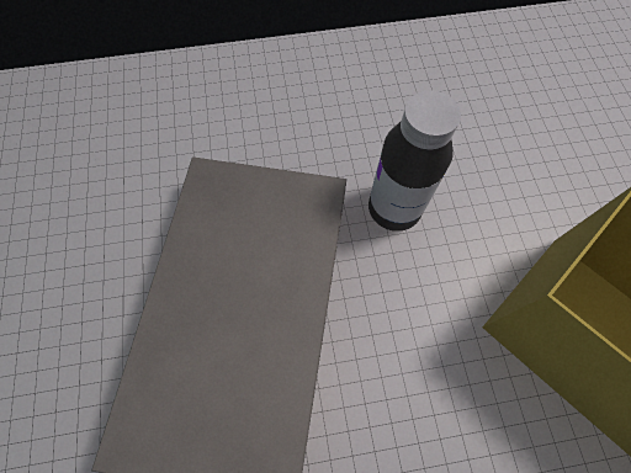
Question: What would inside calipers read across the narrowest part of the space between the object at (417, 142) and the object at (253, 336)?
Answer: 2 cm

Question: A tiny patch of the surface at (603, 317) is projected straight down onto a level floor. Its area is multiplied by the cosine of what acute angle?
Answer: 0°

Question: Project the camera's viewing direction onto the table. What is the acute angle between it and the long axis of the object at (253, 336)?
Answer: 9°

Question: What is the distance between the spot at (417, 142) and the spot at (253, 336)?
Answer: 15 cm

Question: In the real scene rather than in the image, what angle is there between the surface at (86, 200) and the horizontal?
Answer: 0°

